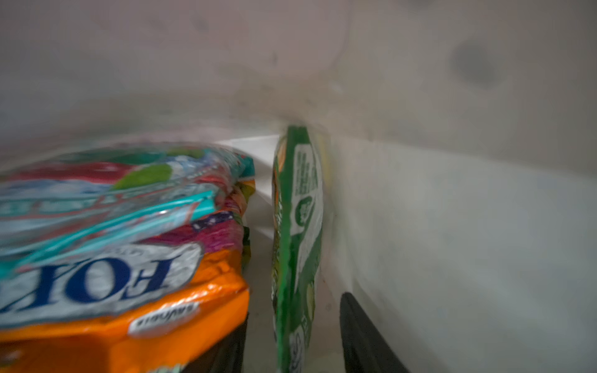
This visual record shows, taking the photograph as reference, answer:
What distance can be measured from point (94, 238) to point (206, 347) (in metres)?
0.064

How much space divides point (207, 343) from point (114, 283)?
0.044 metres

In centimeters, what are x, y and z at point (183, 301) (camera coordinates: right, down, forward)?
(-4.0, 3.9, 7.5)

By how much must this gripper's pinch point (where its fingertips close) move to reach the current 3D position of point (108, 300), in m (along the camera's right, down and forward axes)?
(-0.065, -0.012, -0.020)

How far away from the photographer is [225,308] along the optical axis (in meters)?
0.077

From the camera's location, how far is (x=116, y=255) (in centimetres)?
8.5

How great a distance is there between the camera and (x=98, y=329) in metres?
0.068

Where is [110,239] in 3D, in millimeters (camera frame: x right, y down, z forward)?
(-77, 21, 87)

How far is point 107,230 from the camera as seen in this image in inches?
3.43

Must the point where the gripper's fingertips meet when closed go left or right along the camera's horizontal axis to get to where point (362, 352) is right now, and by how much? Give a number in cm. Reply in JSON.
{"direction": "right", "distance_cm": 2.3}

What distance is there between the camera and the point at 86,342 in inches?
2.60

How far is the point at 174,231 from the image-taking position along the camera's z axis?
97 millimetres

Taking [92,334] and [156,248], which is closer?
[92,334]

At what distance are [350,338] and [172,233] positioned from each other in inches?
3.40

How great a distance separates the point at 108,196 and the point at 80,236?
1.9 centimetres

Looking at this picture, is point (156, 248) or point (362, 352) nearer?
point (362, 352)

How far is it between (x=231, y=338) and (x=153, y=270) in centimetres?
4.1

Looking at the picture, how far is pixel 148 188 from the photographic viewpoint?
0.103 m

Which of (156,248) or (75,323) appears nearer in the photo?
(75,323)

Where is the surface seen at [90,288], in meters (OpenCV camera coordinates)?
(-0.075, 0.035, 0.076)

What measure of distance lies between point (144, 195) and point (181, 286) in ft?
0.154

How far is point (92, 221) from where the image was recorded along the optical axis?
3.42 inches

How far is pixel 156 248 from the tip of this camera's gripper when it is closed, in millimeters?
64

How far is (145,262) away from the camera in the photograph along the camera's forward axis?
0.281ft
